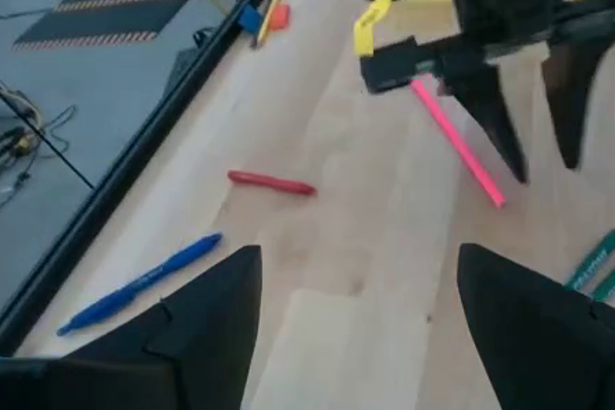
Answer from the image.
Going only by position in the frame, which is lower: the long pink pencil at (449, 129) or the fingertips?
the fingertips
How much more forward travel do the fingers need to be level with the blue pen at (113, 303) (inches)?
~7.5 inches
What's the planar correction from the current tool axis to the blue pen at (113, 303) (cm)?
left by 16.8 centimeters / down by 14.1 centimeters
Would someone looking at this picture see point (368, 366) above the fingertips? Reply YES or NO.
NO
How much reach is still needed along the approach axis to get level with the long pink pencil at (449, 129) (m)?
~0.259 meters
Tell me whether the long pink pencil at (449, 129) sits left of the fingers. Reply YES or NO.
NO
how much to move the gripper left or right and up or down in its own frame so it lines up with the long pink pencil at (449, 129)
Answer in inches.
right by 3.6 inches / down by 0.9 inches
